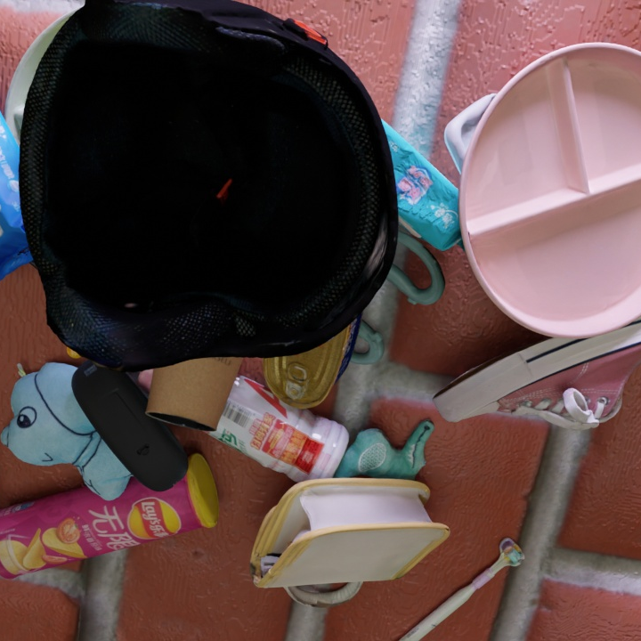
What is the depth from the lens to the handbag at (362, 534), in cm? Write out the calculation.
Edge pixels: (251, 572), (429, 495)
Physical size across the view ~ 18.3 cm
Size in the image = sqrt((429 - 251)**2 + (572 - 495)**2) = 194 px
Focal length ~ 820 px
Depth = focal length * physical size / size in the image = 820 * 18.3 / 194 = 77.4 cm
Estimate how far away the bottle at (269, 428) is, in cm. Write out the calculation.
Edge pixels: (225, 407), (339, 463)
Physical size across the view ~ 11.8 cm
Size in the image = sqrt((339 - 225)**2 + (463 - 407)**2) = 127 px
Depth = focal length * physical size / size in the image = 820 * 11.8 / 127 = 76.2 cm
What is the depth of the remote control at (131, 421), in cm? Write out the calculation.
Edge pixels: (84, 362), (173, 486)
Physical size across the view ~ 13.3 cm
Size in the image = sqrt((173 - 84)**2 + (486 - 362)**2) = 153 px
Depth = focal length * physical size / size in the image = 820 * 13.3 / 153 = 71.3 cm
